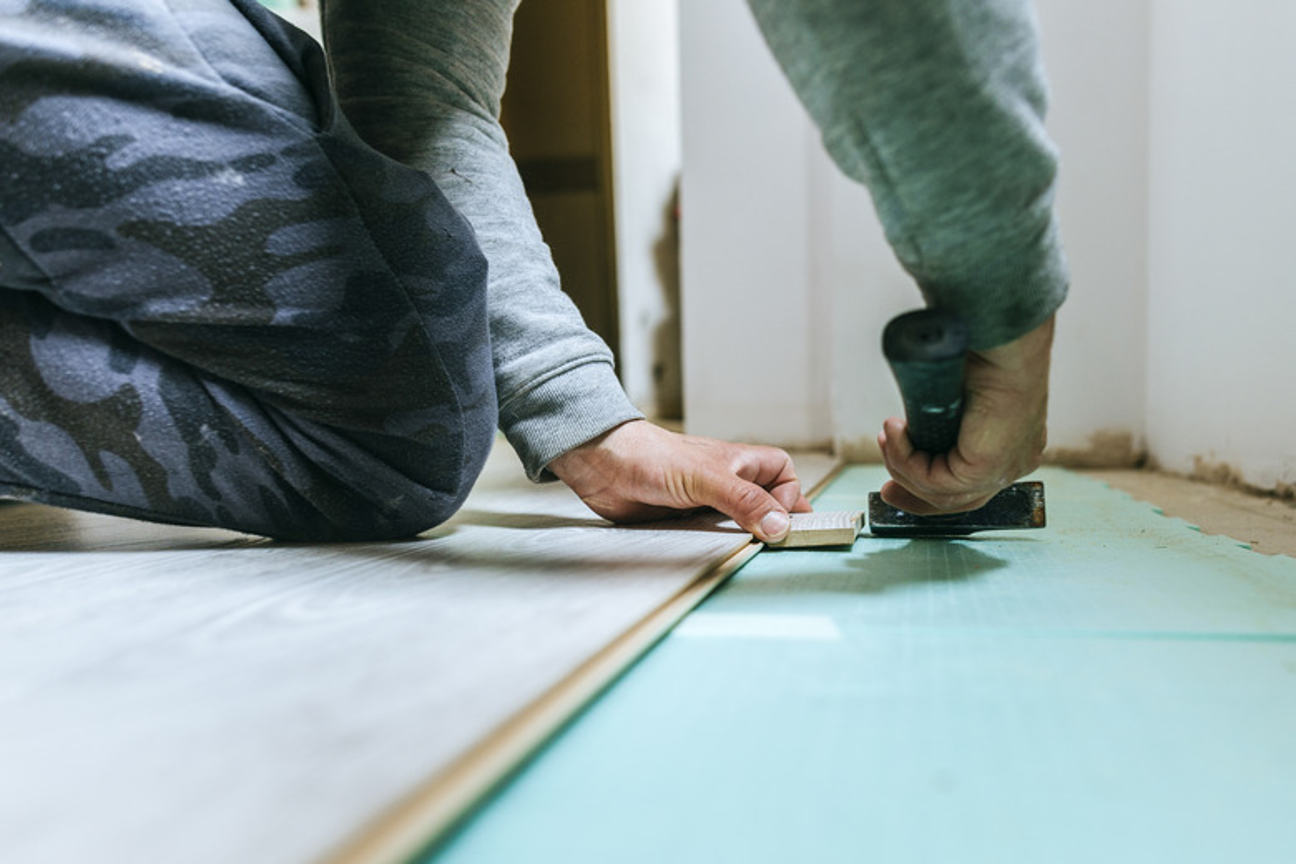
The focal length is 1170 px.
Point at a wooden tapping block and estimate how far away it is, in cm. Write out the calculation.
Position in the image: (823, 529)
Edge pixels: (768, 544), (863, 520)
Apparent span = sqrt((863 - 768)^2 + (544 - 520)^2) = 98 px
Physical span: about 6.9 cm
Depth = focal length * physical span / apparent span = 1170 * 6.9 / 98 = 82.4 cm
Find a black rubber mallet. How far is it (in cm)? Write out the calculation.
Position in the image: (937, 427)
Edge pixels: (911, 313), (969, 532)
Apparent span = sqrt((969 - 911)^2 + (532 - 313)^2) = 227 px
Physical span: about 12.2 cm
Depth = focal length * physical span / apparent span = 1170 * 12.2 / 227 = 62.9 cm
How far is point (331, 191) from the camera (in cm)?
73.5
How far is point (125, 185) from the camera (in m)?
0.70
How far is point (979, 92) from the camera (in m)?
0.52
